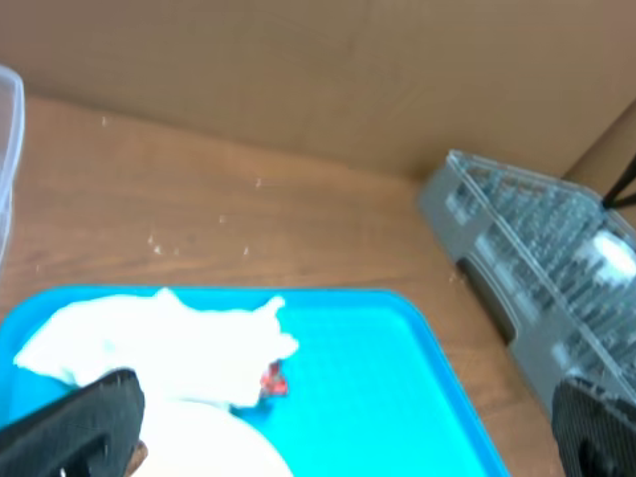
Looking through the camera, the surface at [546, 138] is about 86.5 centimetres away.
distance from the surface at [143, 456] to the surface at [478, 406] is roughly 35.6 centimetres
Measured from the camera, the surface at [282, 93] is 62.5 centimetres away.
